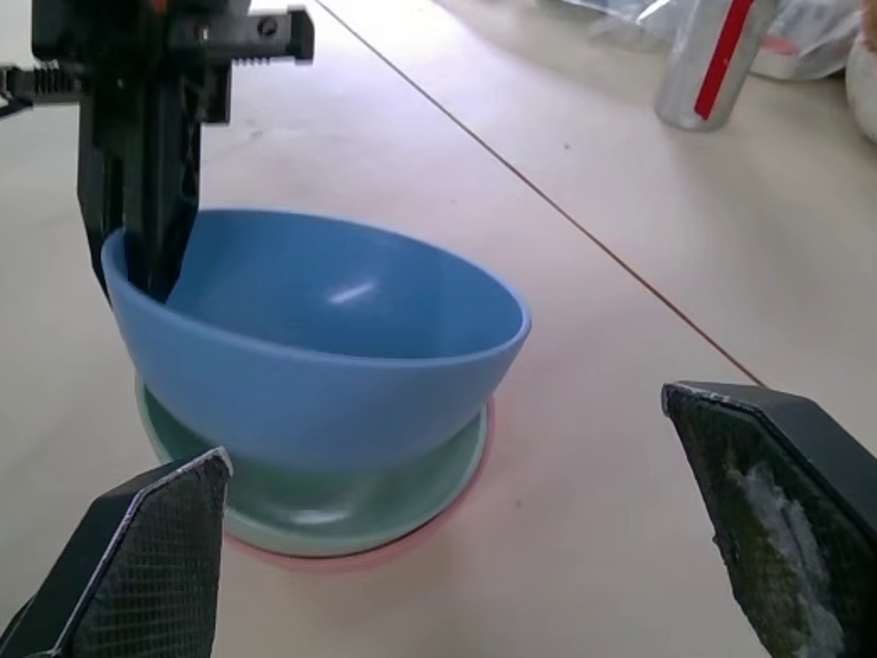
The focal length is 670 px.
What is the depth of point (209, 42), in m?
0.185
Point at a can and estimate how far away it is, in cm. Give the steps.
Position in the image: (711, 58)
Endpoints: (675, 41), (748, 72)
Apparent size = √((748 − 675)² + (72 − 41)²) = 79 px
Physical size ≈ 5.1 cm
Distance from the camera = focal length × physical size / apparent size = 670 × 5.1 / 79 = 43.3 cm
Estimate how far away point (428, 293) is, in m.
0.264
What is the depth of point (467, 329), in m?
0.253
